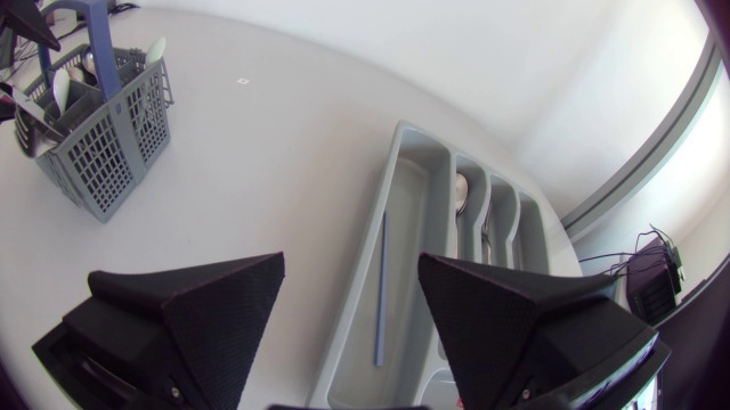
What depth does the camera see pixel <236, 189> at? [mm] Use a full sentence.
In this image, the depth of pixel <236, 189> is roughly 266 mm.
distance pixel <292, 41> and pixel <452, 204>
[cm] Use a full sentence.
The Euclidean distance from pixel <292, 41> to pixel <452, 204> measures 52.2 cm.
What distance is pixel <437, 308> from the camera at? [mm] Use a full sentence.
Pixel <437, 308> appears at a camera distance of 91 mm.
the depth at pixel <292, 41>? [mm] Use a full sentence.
Measured from the camera, pixel <292, 41> is 535 mm away.
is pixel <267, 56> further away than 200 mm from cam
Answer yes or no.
yes
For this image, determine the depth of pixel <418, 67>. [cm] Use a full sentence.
Pixel <418, 67> has a depth from the camera of 56.2 cm.
